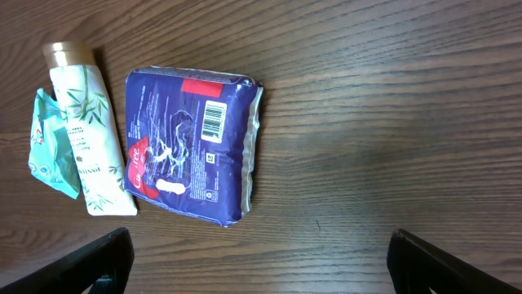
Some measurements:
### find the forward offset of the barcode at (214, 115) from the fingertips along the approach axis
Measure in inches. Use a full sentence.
Ignoring sideways offset, the barcode at (214, 115) is ahead of the fingertips along the approach axis by 5.4 in.

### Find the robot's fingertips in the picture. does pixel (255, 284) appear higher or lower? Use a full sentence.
In the picture, pixel (255, 284) appears lower than the robot's fingertips.

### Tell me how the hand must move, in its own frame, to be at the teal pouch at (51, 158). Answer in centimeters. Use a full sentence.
In the end effector's frame, the offset from the fingertips to the teal pouch at (51, 158) is 26.4 cm to the left, 8.1 cm down and 22.2 cm forward.

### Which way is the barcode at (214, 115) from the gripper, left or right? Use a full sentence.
The side of the gripper that the barcode at (214, 115) is on is the left.

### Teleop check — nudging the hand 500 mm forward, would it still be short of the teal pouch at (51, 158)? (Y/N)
N

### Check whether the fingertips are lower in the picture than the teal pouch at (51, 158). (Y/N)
Y.

